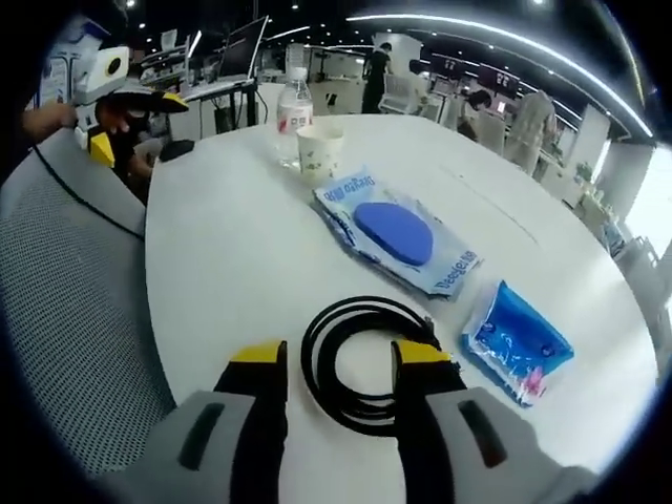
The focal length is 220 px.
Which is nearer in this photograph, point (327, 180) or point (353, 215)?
point (353, 215)

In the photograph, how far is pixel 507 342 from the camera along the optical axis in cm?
15.8

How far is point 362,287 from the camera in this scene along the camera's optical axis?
0.211 m

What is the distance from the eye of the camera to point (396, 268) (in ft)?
0.718

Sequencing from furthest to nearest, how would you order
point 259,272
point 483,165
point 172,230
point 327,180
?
point 483,165, point 327,180, point 172,230, point 259,272

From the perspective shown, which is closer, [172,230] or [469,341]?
[469,341]

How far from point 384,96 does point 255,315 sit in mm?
3203

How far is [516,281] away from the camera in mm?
233

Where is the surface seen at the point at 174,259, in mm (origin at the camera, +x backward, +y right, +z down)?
(-204, -189, 14)

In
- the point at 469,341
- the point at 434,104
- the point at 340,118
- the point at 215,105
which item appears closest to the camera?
the point at 469,341

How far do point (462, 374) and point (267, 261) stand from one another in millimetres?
219

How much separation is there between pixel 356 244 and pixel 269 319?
0.121 metres

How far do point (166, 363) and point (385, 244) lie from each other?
253mm

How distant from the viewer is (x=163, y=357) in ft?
0.421

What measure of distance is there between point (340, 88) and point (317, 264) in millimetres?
5162

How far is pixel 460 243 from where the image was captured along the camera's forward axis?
0.252 meters

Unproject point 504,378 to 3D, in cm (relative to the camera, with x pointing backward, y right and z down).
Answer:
(-14.0, 15.9, 12.6)

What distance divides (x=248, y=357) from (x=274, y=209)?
226 millimetres

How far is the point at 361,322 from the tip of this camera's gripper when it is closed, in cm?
4.9

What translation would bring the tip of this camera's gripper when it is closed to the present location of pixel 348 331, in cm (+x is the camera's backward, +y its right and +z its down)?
(-4.2, -0.4, 1.2)

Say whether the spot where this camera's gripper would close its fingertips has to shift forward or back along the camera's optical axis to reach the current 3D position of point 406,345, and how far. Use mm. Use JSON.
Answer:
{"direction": "back", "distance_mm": 34}

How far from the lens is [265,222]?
263 millimetres

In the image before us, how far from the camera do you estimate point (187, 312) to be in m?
0.165

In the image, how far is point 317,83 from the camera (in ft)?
14.389

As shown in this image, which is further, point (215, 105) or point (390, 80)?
point (390, 80)

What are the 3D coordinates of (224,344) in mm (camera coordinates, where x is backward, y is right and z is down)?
(-152, -95, 80)

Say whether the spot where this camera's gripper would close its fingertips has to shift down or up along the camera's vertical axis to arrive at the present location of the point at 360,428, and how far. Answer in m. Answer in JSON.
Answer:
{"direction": "down", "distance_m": 0.069}
